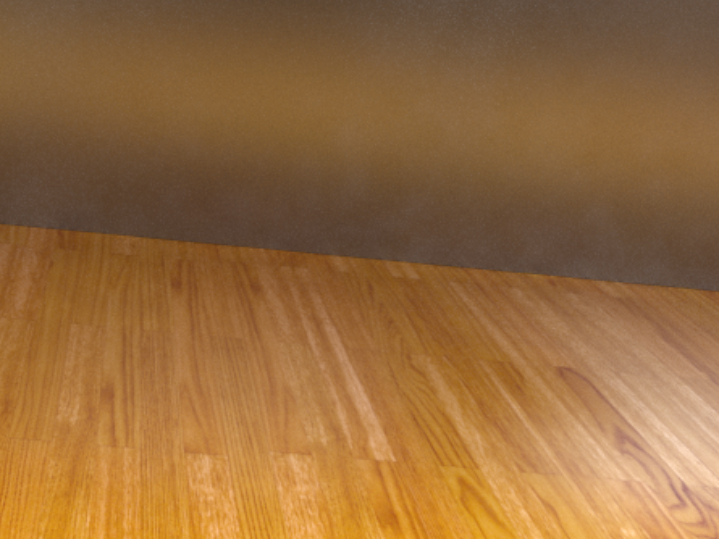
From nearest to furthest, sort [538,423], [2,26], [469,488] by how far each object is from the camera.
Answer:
[469,488] < [538,423] < [2,26]

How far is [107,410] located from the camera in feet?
2.96

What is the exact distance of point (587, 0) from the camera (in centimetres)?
136

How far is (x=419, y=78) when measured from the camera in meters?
1.36

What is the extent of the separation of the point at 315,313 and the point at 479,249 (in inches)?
11.0

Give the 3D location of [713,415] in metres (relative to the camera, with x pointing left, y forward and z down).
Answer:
(-0.25, 1.07, 0.10)

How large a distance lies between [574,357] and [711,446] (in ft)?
0.60

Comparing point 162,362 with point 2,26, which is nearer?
point 162,362

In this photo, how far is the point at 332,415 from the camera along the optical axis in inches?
37.5

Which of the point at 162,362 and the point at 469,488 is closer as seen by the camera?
the point at 469,488

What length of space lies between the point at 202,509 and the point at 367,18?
67cm

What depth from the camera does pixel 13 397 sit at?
900mm

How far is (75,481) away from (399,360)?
1.17 feet

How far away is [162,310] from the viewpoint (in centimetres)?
113

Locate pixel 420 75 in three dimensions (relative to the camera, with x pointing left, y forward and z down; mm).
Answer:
(-58, 1357, -185)

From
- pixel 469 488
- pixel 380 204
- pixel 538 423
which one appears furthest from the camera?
pixel 380 204

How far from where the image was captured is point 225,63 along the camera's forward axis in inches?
52.3

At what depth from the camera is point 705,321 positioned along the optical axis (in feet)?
4.37

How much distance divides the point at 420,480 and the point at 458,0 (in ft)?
2.01

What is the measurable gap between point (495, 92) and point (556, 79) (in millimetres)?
60

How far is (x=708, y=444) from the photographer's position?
3.29ft

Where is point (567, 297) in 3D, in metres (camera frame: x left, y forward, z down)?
(-0.19, 1.35, 0.03)
